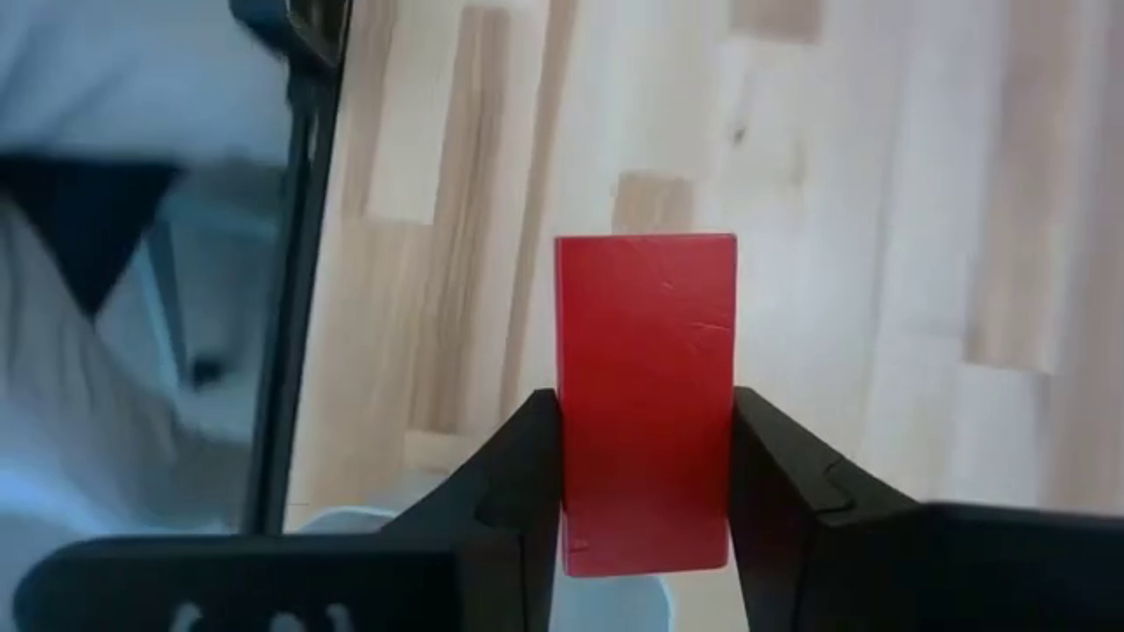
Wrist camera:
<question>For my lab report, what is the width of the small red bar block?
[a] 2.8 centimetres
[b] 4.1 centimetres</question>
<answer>[a] 2.8 centimetres</answer>
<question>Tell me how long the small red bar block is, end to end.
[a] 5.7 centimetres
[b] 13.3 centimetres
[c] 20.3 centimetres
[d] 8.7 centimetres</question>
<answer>[a] 5.7 centimetres</answer>
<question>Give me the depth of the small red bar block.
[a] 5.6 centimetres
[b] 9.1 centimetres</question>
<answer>[b] 9.1 centimetres</answer>
